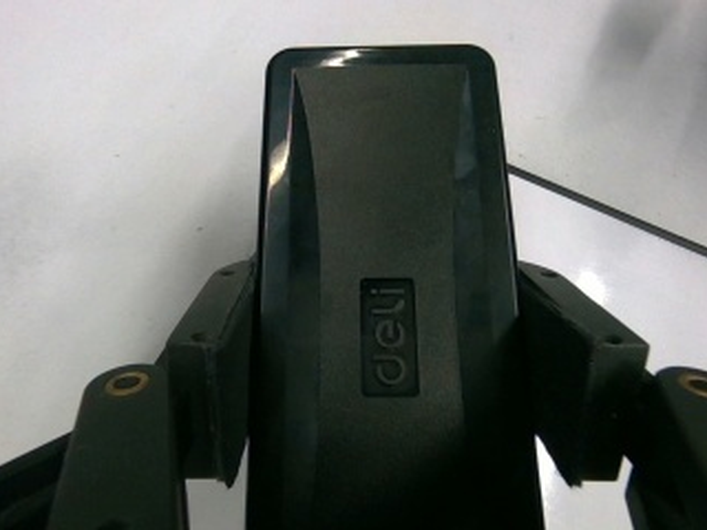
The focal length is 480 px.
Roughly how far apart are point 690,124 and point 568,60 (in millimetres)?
54

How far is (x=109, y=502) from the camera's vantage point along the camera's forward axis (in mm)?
45

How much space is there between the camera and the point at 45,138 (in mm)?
177

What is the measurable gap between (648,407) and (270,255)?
6.0 centimetres

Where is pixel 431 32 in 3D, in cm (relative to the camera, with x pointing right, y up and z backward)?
(3.4, 10.0, -20.6)

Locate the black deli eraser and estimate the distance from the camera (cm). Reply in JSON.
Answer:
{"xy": [385, 255], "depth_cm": 8.3}

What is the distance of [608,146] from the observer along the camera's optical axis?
18.9cm

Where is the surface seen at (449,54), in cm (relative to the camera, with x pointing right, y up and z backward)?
(1.8, 4.0, -9.1)

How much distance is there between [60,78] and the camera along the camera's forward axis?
0.614ft

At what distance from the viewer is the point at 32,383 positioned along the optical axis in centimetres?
14.5

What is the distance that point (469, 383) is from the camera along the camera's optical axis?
0.078m

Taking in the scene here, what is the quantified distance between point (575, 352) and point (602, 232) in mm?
120

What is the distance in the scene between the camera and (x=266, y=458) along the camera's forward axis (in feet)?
0.246

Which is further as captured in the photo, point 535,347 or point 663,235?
point 663,235

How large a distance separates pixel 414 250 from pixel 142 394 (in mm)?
47

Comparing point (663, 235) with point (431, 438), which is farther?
point (663, 235)

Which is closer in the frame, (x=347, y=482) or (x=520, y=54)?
(x=347, y=482)

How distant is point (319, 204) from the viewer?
0.084 metres
